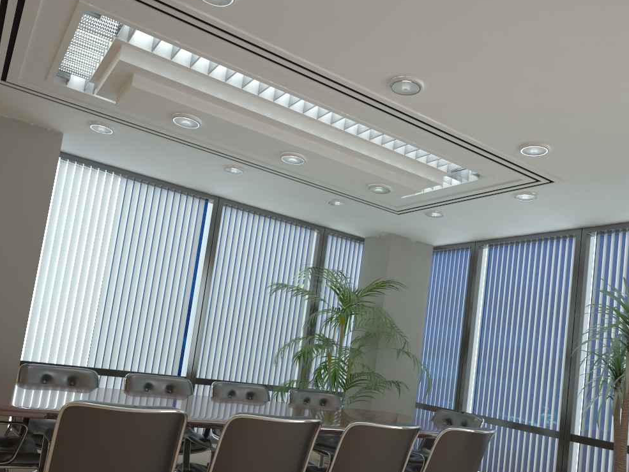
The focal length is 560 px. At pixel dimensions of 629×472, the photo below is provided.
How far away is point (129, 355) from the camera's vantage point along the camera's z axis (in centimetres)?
642

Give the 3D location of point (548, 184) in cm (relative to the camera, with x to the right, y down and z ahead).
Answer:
(210, -46, 512)

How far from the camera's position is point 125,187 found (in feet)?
21.9

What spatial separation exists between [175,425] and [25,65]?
2953mm

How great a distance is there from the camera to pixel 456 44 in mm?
3262

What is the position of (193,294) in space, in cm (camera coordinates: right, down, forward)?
(-150, 72, 698)

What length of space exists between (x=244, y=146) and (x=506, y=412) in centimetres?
453

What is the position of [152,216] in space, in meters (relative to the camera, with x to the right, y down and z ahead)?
(-1.93, -0.22, 6.76)

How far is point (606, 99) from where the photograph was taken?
11.8 feet

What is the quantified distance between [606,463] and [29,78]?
6.36m

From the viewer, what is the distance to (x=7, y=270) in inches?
204

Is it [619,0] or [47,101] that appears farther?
[47,101]

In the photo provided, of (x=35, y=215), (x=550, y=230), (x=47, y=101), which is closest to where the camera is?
(x=47, y=101)

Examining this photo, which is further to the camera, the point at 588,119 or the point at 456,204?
the point at 456,204

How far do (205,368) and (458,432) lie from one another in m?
3.79

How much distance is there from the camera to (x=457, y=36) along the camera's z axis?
3.18 m

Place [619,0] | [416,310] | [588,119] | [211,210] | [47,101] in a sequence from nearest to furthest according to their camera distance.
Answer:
[619,0]
[588,119]
[47,101]
[211,210]
[416,310]

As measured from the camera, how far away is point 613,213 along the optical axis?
571 cm

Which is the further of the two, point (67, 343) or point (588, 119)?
point (67, 343)

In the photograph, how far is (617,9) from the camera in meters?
2.81

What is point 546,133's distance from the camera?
4.17 meters

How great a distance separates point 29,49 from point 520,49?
3.20 meters

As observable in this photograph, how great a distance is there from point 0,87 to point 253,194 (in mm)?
2874
